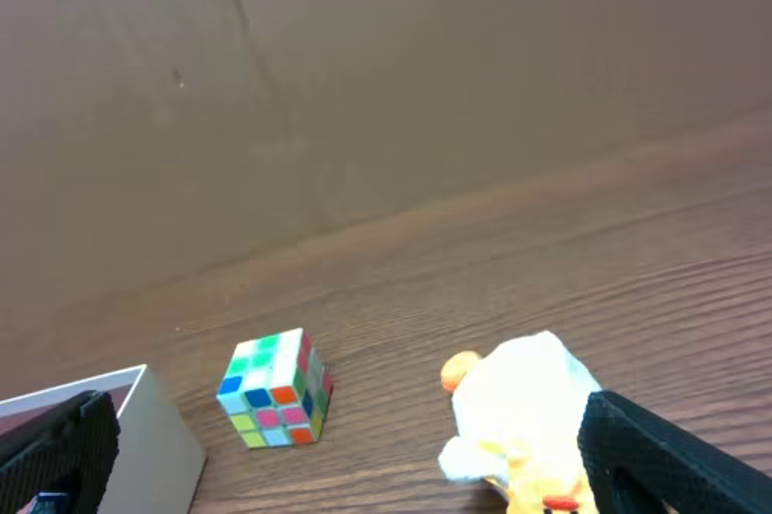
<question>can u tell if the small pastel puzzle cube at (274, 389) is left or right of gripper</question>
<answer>left</answer>
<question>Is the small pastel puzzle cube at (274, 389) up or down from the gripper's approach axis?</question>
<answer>down</answer>
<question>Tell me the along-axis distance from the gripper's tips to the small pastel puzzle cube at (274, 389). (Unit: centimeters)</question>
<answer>approximately 18.0 centimeters</answer>
